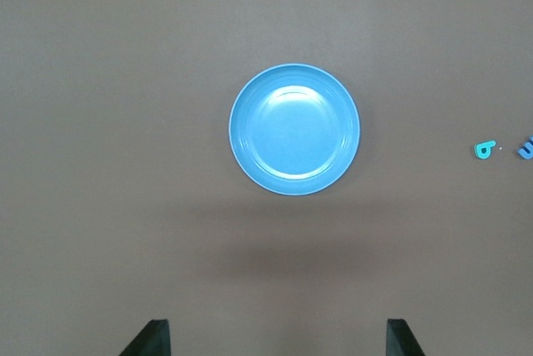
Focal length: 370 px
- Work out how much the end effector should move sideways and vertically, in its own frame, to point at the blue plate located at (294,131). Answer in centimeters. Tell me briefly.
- Go 0.3 cm to the left and 11.4 cm up.
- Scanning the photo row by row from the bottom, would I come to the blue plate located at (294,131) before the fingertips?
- No.
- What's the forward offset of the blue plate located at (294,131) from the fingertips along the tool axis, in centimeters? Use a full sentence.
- Counting only the direction the gripper points, the blue plate located at (294,131) is ahead of the jaw tips by 42.0 cm.
